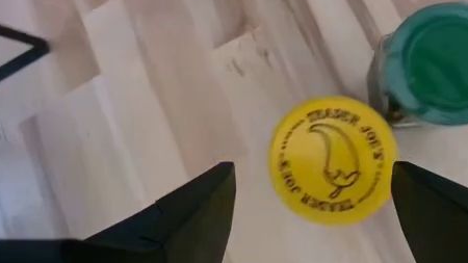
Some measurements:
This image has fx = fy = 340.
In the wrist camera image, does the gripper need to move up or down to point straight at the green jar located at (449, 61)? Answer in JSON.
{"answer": "up"}
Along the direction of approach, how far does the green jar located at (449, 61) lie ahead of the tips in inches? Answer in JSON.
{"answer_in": 1.0}
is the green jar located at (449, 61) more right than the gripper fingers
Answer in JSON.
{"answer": true}
